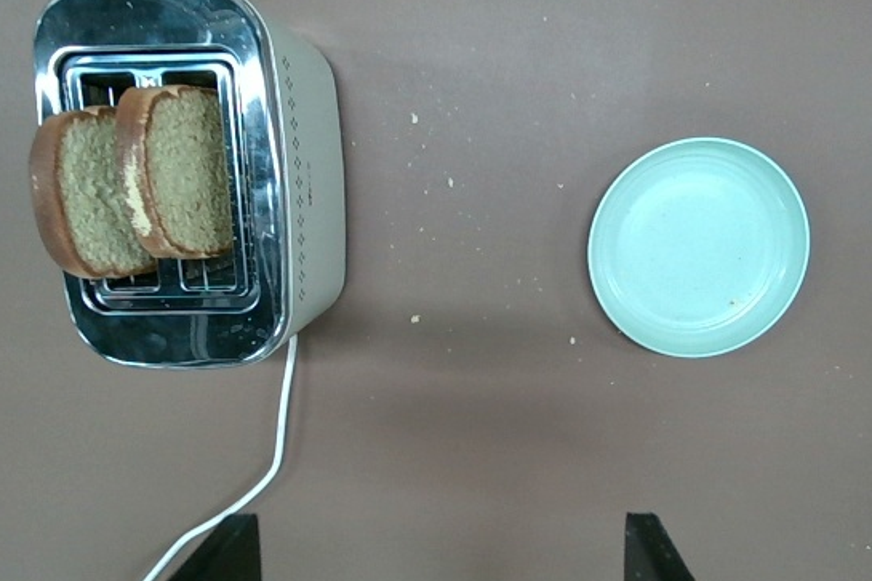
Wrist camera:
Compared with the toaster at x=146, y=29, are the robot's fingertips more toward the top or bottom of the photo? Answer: bottom
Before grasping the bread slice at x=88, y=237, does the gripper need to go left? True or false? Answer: true
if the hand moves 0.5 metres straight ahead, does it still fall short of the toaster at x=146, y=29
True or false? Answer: false
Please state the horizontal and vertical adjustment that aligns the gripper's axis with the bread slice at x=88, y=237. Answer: left by 22.5 centimetres, up by 7.6 centimetres
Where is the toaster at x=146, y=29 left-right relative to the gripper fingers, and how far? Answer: left by 19.5 centimetres
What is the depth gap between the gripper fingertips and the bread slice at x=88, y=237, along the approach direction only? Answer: around 20.9 centimetres
